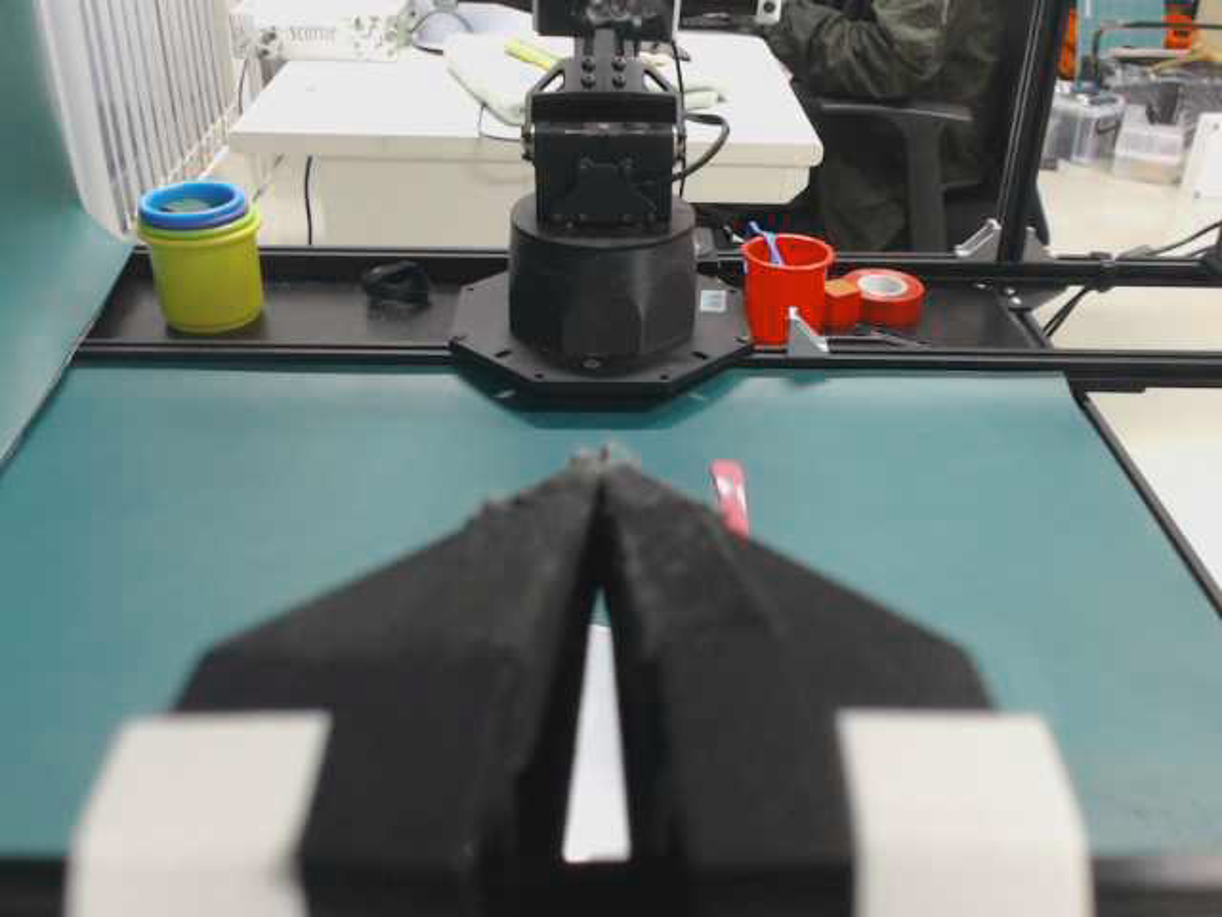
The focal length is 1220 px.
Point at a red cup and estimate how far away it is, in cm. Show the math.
Pixel: (787, 287)
Edge pixels: (745, 290), (823, 290)
Size in the image = 823 - 745 = 78 px
Real size: about 5.4 cm
Distance = focal length * real size / size in the image = 1220 * 5.4 / 78 = 84.5 cm
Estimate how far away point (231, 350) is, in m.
0.812
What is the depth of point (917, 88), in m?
1.692
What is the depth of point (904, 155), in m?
1.737
